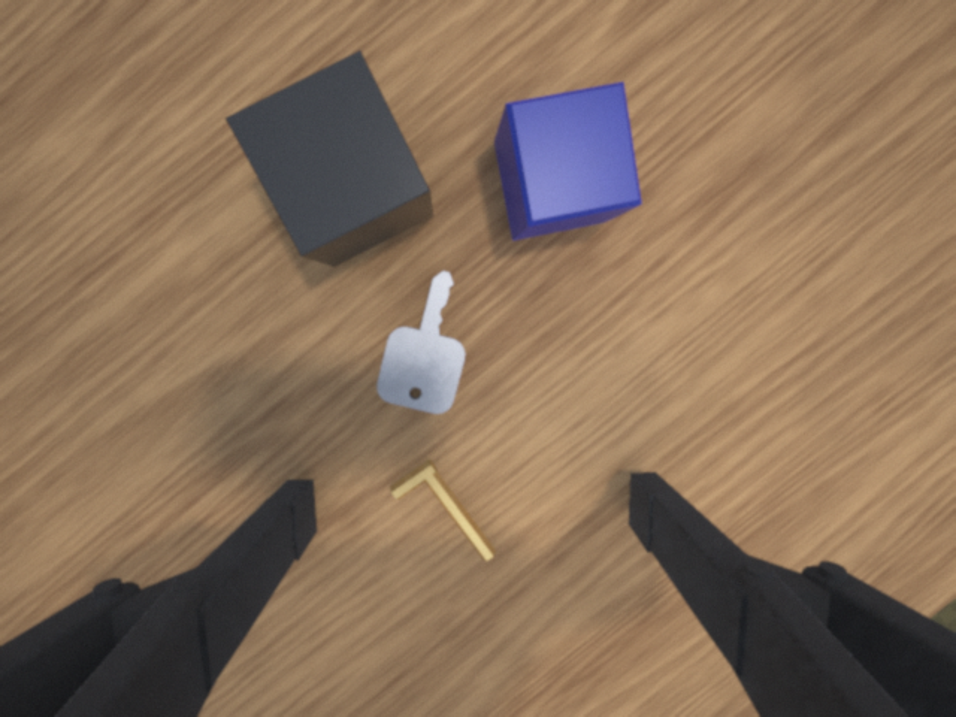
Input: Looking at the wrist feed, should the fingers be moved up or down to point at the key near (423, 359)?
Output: Up
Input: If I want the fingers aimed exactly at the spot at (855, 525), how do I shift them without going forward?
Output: 14 cm to the right and 2 cm down
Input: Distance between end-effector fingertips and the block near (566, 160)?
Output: 11 cm
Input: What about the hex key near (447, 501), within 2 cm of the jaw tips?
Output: Yes
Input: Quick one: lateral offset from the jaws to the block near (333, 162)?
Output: 3 cm to the left
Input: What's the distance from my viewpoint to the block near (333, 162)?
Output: 11 cm
